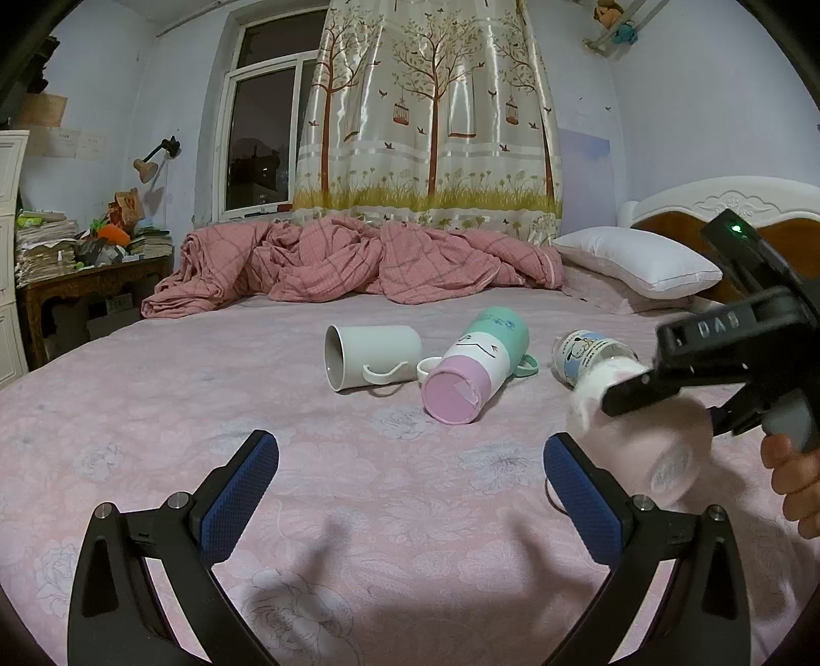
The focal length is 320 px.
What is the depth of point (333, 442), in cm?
26.9
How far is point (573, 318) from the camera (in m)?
0.724
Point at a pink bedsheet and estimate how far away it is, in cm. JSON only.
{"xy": [359, 513], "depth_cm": 18.7}
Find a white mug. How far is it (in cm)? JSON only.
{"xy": [372, 359], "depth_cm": 36.7}
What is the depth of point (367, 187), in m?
1.211
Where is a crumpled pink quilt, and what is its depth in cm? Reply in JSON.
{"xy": [349, 262], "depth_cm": 100.0}
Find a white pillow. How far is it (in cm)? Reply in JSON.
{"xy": [641, 259], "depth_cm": 73.0}
